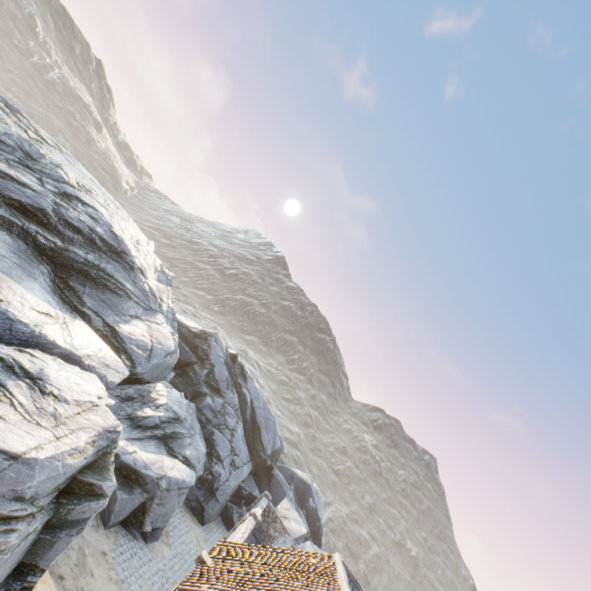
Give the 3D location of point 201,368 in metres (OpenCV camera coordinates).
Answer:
(-7.10, 5.56, 22.39)

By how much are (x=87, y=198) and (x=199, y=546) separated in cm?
1932

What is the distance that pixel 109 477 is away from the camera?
27.8 feet

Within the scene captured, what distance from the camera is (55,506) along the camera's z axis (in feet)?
23.8

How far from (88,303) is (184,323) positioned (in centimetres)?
1253

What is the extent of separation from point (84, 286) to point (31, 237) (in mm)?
2751

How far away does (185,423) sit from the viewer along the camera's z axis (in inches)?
647

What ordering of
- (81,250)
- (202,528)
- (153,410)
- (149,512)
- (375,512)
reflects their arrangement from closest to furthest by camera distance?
1. (149,512)
2. (81,250)
3. (153,410)
4. (202,528)
5. (375,512)

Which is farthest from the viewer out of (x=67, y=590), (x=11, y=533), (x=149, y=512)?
(x=149, y=512)

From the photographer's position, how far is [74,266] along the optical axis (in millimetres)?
13570

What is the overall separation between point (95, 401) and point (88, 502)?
2606mm

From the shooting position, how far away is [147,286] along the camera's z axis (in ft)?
58.3

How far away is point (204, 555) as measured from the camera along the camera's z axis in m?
8.91

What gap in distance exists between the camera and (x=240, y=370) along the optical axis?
26078mm

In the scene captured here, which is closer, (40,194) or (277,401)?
(40,194)

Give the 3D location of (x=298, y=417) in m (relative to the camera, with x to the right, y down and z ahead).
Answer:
(0.75, 28.34, 68.44)

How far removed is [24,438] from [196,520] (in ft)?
47.7

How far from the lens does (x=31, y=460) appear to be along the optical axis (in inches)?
242

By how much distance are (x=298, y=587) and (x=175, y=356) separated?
13325mm

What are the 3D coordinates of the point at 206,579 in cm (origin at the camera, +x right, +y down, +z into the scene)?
(-237, 755, 786)

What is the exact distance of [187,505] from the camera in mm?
17203

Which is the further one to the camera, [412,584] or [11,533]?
[412,584]

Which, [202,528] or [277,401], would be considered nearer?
[202,528]
